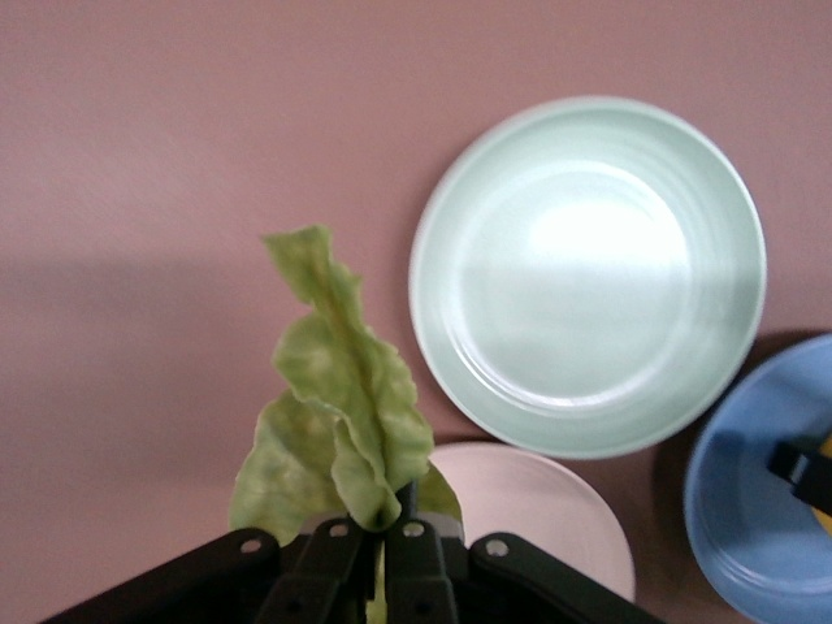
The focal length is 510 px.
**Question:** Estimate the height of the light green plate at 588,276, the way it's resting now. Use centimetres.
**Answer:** roughly 2.5 cm

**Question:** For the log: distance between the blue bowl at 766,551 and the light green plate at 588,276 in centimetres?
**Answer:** roughly 22.0 cm

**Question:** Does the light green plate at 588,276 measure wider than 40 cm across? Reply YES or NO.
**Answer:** NO

